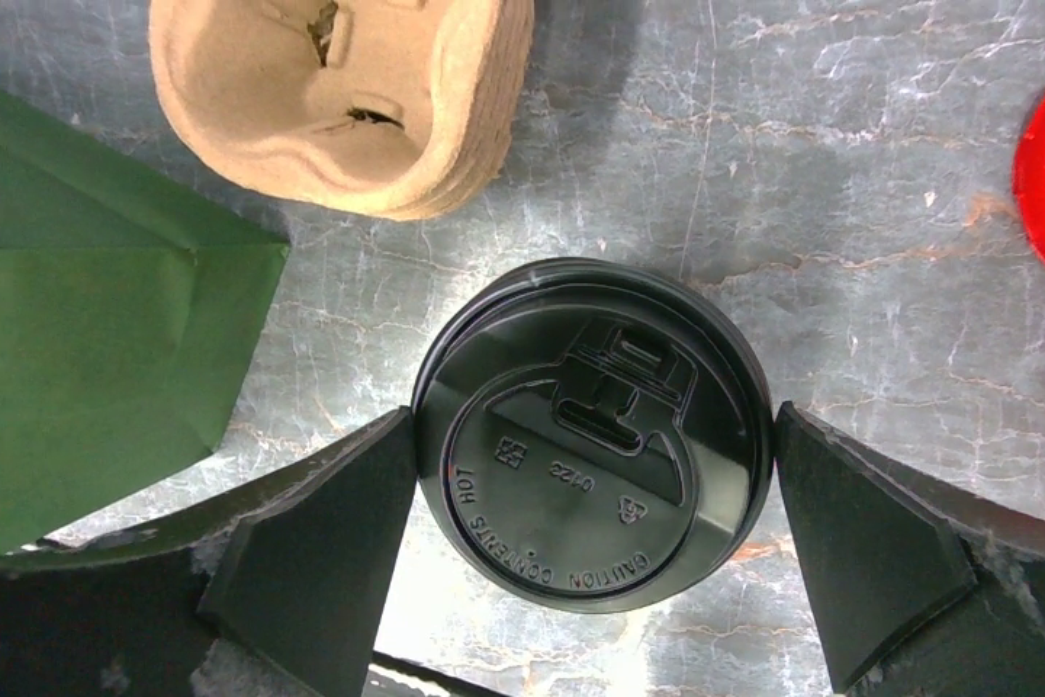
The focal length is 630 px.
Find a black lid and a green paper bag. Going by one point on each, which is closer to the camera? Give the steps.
Black lid: pixel (594, 402), depth ≈ 13.7 cm
Green paper bag: pixel (132, 272), depth ≈ 19.7 cm
Compare the depths: 13.7 < 19.7
Closer to the camera: black lid
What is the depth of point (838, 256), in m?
0.240
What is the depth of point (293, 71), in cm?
21.6
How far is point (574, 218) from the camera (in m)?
0.252
